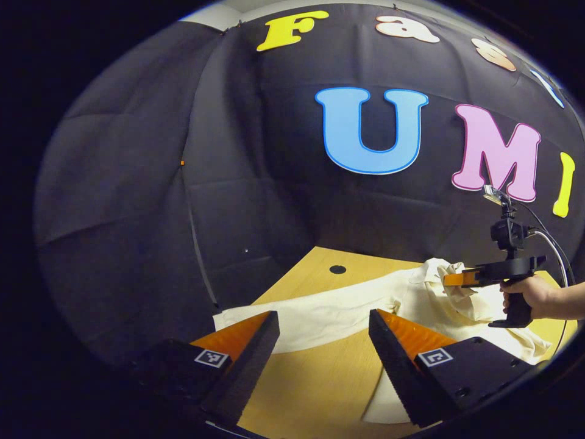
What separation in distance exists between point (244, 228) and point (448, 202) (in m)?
0.74

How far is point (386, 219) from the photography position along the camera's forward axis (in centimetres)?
57.0

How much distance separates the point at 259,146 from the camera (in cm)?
65.6

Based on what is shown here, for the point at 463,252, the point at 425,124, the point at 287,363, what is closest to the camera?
the point at 287,363

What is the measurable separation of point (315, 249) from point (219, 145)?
1.879ft

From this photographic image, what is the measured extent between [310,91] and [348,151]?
0.26 m

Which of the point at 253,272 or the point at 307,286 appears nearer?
the point at 307,286

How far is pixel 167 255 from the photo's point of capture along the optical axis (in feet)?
1.92

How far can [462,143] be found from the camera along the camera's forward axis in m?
0.35

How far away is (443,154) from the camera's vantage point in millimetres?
400

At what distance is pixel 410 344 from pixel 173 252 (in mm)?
731

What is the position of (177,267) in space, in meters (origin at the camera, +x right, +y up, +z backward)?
(-0.438, -0.195, -0.614)

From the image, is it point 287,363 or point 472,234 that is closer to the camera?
point 287,363

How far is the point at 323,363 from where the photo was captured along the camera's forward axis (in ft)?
0.81

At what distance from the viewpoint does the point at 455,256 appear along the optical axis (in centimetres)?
49.0

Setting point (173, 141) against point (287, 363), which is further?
point (173, 141)

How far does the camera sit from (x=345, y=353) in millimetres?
263

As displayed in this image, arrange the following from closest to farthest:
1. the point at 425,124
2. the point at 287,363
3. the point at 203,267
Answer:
the point at 287,363 → the point at 425,124 → the point at 203,267

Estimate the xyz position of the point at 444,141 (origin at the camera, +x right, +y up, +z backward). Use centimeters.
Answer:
(41.3, 26.1, -38.1)

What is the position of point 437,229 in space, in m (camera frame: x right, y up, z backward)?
(0.456, -0.034, -0.495)

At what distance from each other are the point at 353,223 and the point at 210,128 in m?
0.64

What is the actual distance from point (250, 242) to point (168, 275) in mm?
377

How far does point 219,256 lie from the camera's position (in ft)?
2.39
